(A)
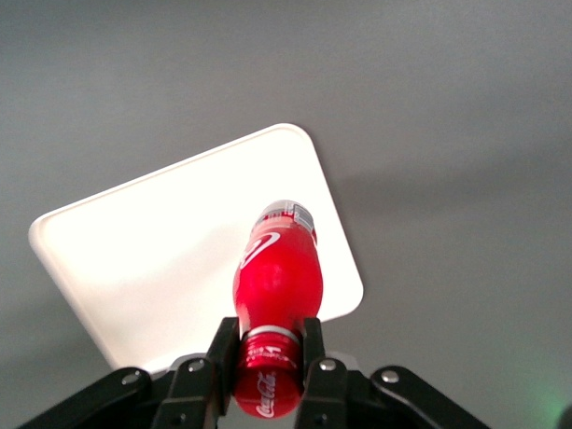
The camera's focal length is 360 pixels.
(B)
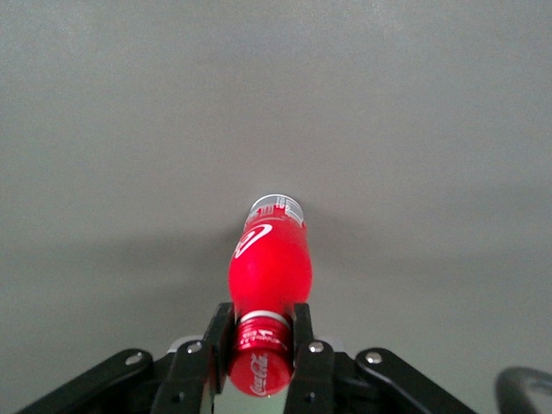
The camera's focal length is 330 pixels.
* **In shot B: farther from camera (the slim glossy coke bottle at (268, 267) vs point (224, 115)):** Point (224, 115)
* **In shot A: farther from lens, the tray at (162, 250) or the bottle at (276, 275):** The tray
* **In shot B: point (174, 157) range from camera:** 11.3 inches
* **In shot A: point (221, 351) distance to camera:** 4.8 inches
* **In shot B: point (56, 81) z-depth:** 10.5 inches
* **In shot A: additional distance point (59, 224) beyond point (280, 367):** 12.5 inches
